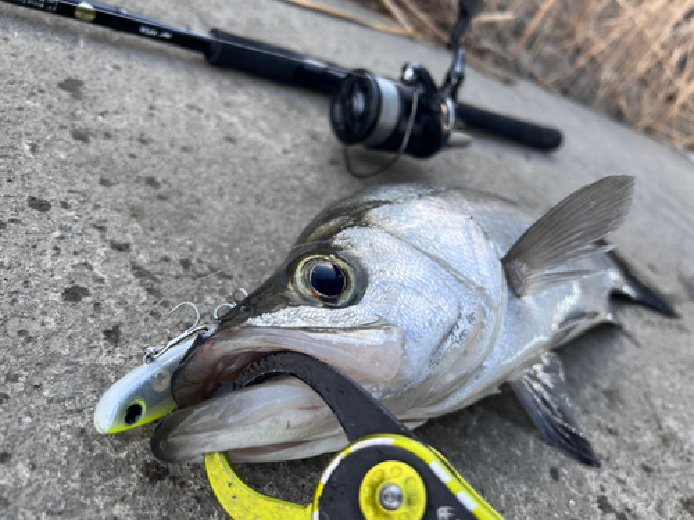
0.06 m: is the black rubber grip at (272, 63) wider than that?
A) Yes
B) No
B) No
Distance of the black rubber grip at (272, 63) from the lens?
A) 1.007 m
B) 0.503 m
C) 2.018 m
B) 0.503 m
